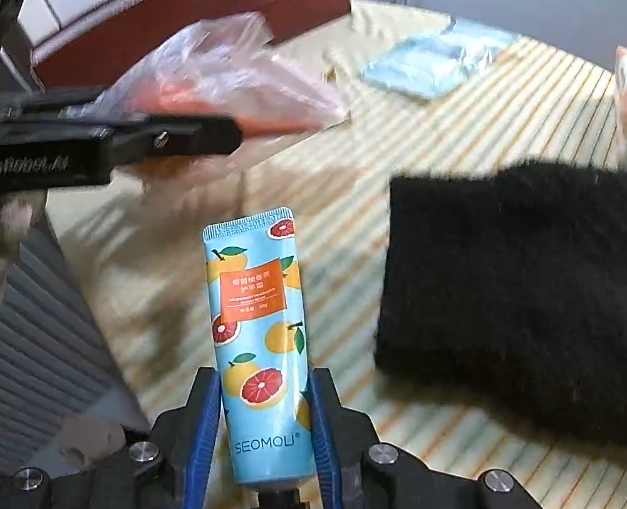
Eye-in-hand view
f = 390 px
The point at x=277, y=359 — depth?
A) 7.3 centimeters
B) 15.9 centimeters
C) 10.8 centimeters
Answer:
C
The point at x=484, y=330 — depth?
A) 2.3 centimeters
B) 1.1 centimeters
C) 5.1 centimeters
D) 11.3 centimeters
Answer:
D
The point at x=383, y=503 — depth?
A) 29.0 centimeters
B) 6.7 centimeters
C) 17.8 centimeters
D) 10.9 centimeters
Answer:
B
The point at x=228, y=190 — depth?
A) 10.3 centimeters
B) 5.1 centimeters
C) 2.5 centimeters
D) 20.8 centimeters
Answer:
D
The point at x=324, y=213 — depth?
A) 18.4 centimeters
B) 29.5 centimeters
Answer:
A
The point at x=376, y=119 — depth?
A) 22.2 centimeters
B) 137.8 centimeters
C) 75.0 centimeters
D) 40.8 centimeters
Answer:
A
